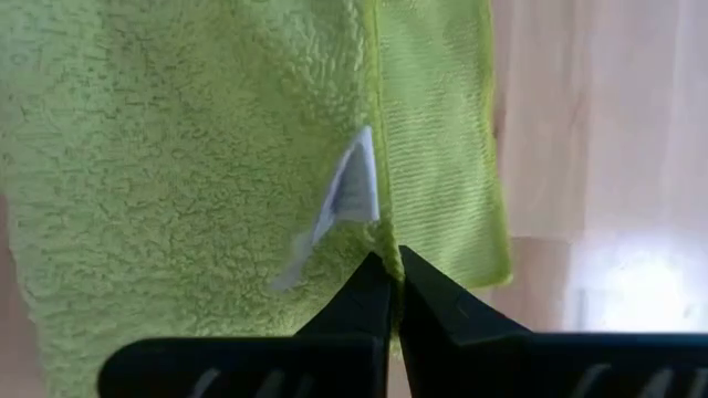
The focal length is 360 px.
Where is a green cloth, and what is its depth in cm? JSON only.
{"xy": [188, 106], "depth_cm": 11.6}
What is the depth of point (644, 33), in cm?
18.8
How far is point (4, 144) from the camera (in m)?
0.10
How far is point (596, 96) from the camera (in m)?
0.18
